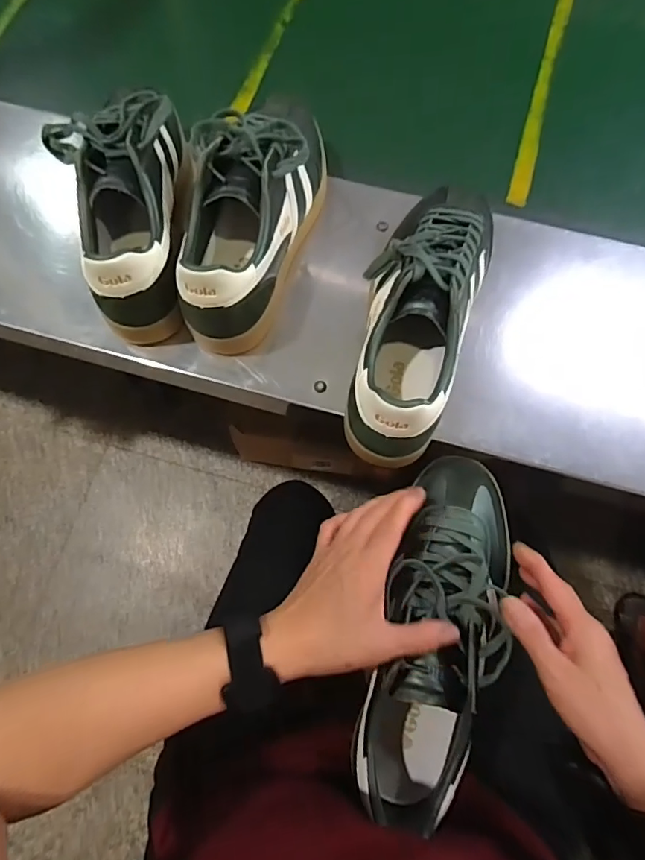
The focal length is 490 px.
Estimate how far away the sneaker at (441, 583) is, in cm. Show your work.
Edge pixels: (479, 461), (402, 830)
Physical size across the line of sight ≈ 29.9 cm
Size in the image = sqrt((479 - 402)^2 + (830 - 461)^2) = 377 px
Distance from the camera = focal length * physical size / size in the image = 490 * 29.9 / 377 = 38.9 cm
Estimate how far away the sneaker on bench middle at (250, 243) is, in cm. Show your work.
Edge pixels: (268, 103), (239, 355)
Physical size across the line of sight ≈ 23.8 cm
Size in the image = sqrt((268 - 239)^2 + (355 - 103)^2) = 254 px
Distance from the camera = focal length * physical size / size in the image = 490 * 23.8 / 254 = 45.9 cm
